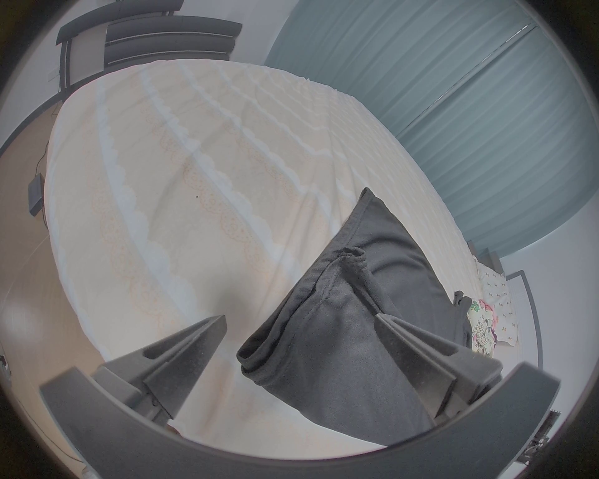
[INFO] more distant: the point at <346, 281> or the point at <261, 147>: the point at <261, 147>
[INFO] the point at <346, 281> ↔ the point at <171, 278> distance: 14.0 centimetres
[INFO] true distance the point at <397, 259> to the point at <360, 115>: 76.5 centimetres
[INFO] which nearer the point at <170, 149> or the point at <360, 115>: the point at <170, 149>
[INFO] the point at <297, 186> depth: 17.7 centimetres
